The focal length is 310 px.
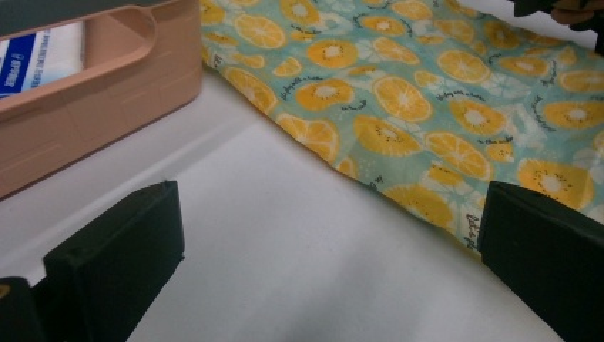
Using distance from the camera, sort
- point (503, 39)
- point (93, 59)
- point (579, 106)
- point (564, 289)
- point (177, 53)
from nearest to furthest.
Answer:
point (564, 289) < point (177, 53) < point (93, 59) < point (579, 106) < point (503, 39)

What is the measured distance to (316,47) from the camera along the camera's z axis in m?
0.289

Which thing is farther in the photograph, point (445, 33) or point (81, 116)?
point (445, 33)

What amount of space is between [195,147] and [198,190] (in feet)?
0.107

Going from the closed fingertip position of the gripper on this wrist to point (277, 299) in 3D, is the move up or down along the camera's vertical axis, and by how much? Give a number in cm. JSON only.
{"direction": "down", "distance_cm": 5.3}

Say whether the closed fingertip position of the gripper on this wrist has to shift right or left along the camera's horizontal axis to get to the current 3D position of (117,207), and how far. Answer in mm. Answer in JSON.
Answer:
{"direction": "left", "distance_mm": 53}

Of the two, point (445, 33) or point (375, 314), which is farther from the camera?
point (445, 33)

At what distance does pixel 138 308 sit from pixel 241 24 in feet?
0.876

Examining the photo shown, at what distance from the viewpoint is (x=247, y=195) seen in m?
0.178

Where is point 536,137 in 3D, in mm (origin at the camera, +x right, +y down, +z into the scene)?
(189, -27, 248)

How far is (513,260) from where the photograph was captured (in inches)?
2.93

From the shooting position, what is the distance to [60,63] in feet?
0.615

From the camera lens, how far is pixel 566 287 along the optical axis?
6.4cm

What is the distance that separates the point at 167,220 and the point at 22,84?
167mm

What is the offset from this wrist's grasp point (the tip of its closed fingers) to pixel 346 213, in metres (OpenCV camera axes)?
(0.016, 0.017, 0.067)

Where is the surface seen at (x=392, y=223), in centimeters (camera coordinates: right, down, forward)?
(5.3, 3.0, 18.1)

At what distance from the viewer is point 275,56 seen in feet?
0.881

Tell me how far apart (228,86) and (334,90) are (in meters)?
0.081

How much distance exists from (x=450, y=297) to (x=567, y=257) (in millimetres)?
109

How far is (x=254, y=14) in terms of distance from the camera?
296 millimetres

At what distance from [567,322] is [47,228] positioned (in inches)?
7.84

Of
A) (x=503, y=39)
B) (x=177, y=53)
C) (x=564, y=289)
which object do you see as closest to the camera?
(x=564, y=289)

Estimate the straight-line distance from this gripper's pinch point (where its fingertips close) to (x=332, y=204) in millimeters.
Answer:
71

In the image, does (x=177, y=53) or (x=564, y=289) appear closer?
(x=564, y=289)

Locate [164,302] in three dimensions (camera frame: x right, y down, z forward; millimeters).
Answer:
(-61, 59, 137)

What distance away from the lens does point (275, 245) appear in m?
0.162

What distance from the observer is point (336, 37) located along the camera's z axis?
30.7 centimetres
